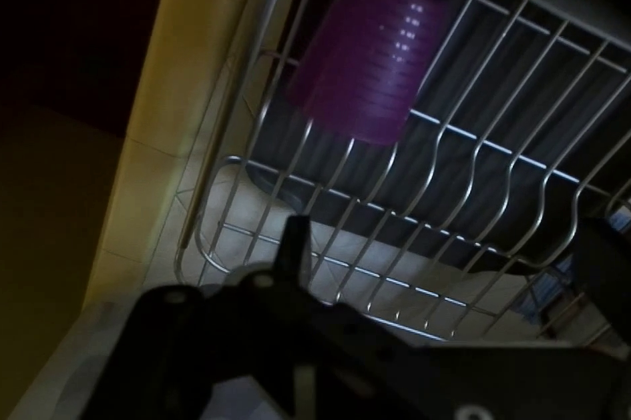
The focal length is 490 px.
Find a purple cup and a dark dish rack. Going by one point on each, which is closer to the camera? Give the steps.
Purple cup: pixel (370, 57), depth ~ 29.3 cm
Dark dish rack: pixel (510, 153), depth ~ 36.7 cm
Comparison: 29.3 < 36.7
Closer to the camera: purple cup
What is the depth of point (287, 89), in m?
0.334
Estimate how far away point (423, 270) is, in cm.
44.7
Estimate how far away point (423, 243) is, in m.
0.429
